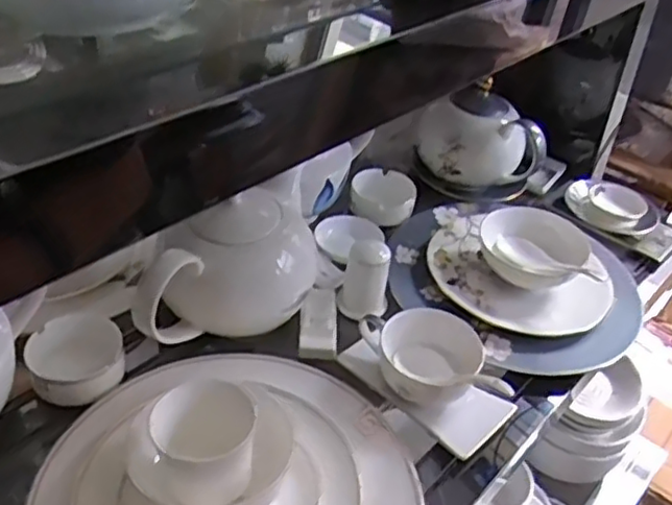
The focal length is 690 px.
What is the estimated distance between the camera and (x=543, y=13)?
2395 mm

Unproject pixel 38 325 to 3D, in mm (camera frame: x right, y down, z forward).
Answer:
(-255, 62, 594)

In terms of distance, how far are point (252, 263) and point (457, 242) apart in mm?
258

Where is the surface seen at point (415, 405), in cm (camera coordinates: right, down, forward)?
(6.8, 12.9, 58.7)

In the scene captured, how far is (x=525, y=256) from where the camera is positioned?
2.419ft

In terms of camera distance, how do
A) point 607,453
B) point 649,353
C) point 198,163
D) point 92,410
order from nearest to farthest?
point 92,410, point 607,453, point 649,353, point 198,163

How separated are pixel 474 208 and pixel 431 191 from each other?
5.6 centimetres

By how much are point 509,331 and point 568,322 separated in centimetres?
11.6

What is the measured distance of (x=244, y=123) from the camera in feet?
5.543

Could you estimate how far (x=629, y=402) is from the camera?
935mm

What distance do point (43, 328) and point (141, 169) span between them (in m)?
0.172

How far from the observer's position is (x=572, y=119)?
3.240ft

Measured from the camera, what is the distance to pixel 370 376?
0.613m

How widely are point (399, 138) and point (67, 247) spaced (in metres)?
0.467

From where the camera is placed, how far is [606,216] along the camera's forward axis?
0.854 m

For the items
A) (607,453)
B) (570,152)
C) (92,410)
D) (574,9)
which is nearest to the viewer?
(92,410)

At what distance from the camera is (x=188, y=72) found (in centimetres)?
34.9

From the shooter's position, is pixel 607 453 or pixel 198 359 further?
pixel 607 453

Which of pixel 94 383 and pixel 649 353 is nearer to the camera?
pixel 94 383

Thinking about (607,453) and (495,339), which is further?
(607,453)

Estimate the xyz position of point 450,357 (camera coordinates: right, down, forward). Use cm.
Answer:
(10.1, 9.3, 61.2)

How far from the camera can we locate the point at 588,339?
67.2cm

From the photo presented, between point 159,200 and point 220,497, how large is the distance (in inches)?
68.93
